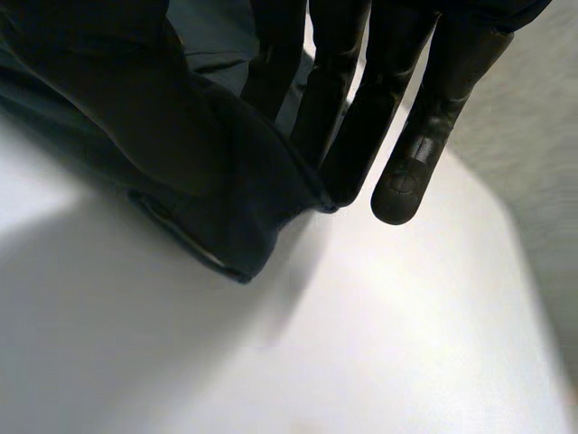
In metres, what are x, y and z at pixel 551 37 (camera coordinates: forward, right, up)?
(0.560, 0.422, 0.280)

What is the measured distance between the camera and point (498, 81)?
2.011ft

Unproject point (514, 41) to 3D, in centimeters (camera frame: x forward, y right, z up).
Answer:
(58.0, 37.6, 28.5)

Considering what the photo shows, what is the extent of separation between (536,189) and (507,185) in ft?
0.163

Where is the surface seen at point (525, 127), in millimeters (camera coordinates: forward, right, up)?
(627, 426, 155)

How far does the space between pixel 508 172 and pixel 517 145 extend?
5.3 cm

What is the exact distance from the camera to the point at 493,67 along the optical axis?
58.8 cm

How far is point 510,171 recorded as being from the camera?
667mm

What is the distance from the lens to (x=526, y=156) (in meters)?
0.647

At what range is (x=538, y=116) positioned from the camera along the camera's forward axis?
2.011 feet

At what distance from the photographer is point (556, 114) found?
1.974 feet

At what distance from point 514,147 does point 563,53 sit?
16.0cm

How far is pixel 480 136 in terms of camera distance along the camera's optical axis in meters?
0.661

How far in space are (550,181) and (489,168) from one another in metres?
0.106

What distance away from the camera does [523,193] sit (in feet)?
2.219

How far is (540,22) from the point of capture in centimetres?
55.7
